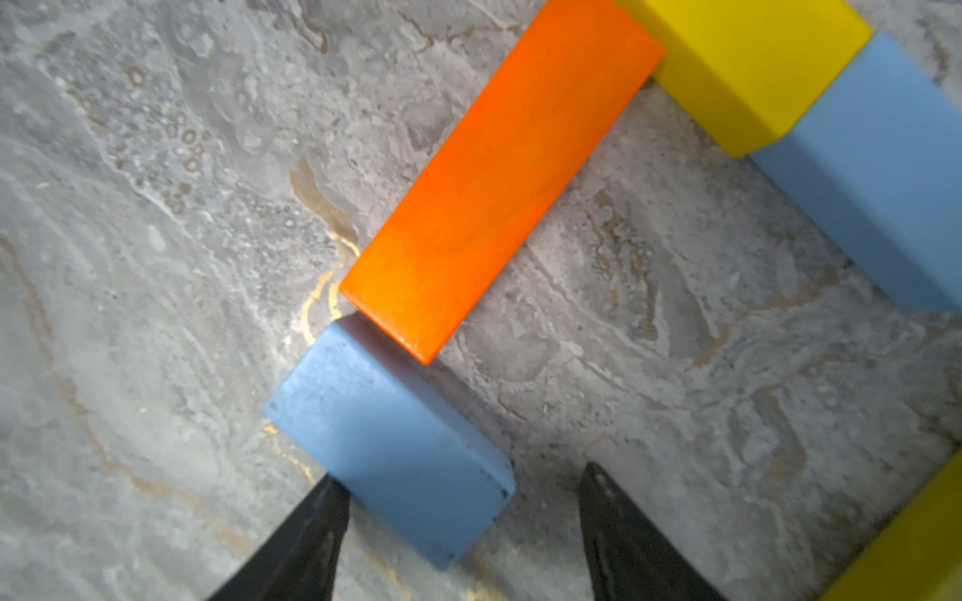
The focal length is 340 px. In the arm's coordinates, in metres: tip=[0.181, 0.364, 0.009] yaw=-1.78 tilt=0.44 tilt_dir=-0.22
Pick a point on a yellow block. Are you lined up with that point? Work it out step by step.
Yellow block: pixel (753, 59)
Where the gripper would land: (470, 487)
Error right in the picture ≈ 0.063 m
Error up in the picture ≈ 0.101 m
Picture right, in the arm's axes = (cos(yaw), sin(yaw)) = (cos(-1.78), sin(-1.78)) = (-0.208, -0.978)
Picture up, in the arm's axes = (-sin(yaw), cos(yaw)) = (0.978, -0.208)
Move = error right × picture right + error up × picture up = 0.063 × (-0.208, -0.978) + 0.101 × (0.978, -0.208) = (0.086, -0.083) m
Target = tip + move = (0.181, 0.364) + (0.086, -0.083) = (0.267, 0.281) m
Length of the move = √(0.086² + (-0.083)²) = 0.120 m
Lined up (within 0.02 m)? 0.120 ≥ 0.02, so no
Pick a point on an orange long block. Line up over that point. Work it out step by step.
Orange long block: pixel (582, 59)
Where the gripper would land: (470, 487)
Error right in the picture ≈ 0.025 m
Error up in the picture ≈ 0.102 m
Picture right, in the arm's axes = (cos(yaw), sin(yaw)) = (cos(-1.78), sin(-1.78)) = (-0.208, -0.978)
Picture up, in the arm's axes = (-sin(yaw), cos(yaw)) = (0.978, -0.208)
Move = error right × picture right + error up × picture up = 0.025 × (-0.208, -0.978) + 0.102 × (0.978, -0.208) = (0.095, -0.046) m
Target = tip + move = (0.181, 0.364) + (0.095, -0.046) = (0.276, 0.318) m
Length of the move = √(0.095² + (-0.046)²) = 0.106 m
Lined up to begin with (within 0.02 m)? 0.106 ≥ 0.02, so no
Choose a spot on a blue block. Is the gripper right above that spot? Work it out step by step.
Blue block: pixel (355, 405)
Where the gripper would land: (470, 487)
Error right in the picture ≈ -0.028 m
Error up in the picture ≈ 0.026 m
Picture right, in the arm's axes = (cos(yaw), sin(yaw)) = (cos(-1.78), sin(-1.78)) = (-0.208, -0.978)
Picture up, in the arm's axes = (-sin(yaw), cos(yaw)) = (0.978, -0.208)
Move = error right × picture right + error up × picture up = -0.028 × (-0.208, -0.978) + 0.026 × (0.978, -0.208) = (0.031, 0.022) m
Target = tip + move = (0.181, 0.364) + (0.031, 0.022) = (0.212, 0.386) m
Length of the move = √(0.031² + 0.022²) = 0.038 m
Lined up (within 0.02 m)? 0.038 ≥ 0.02, so no
